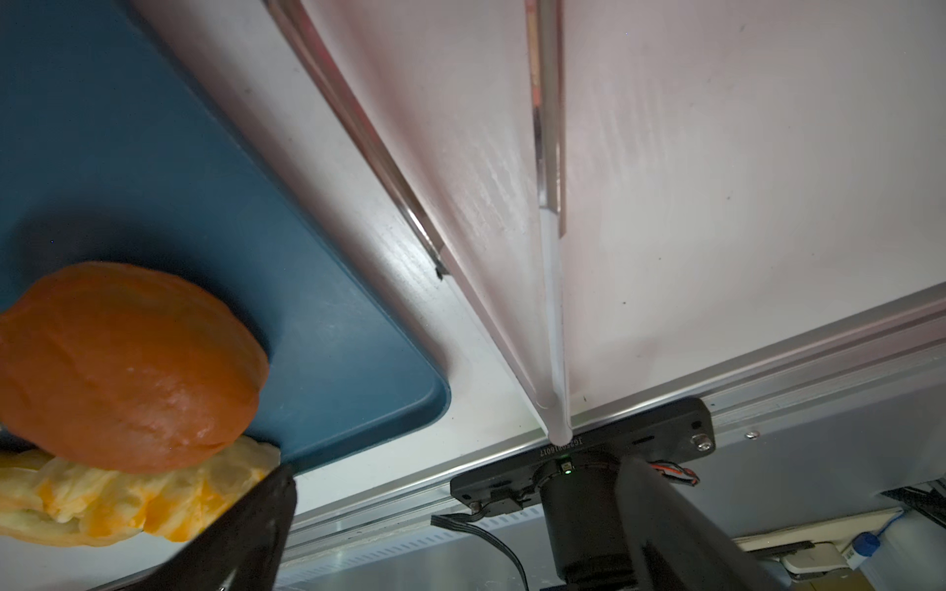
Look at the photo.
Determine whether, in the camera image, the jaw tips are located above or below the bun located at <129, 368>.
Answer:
Below.
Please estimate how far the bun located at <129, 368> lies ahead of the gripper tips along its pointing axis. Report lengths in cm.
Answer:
Roughly 2.9 centimeters.
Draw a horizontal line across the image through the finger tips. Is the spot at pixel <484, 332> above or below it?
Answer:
Above.
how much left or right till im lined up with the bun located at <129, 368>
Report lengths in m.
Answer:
0.115 meters to the left.
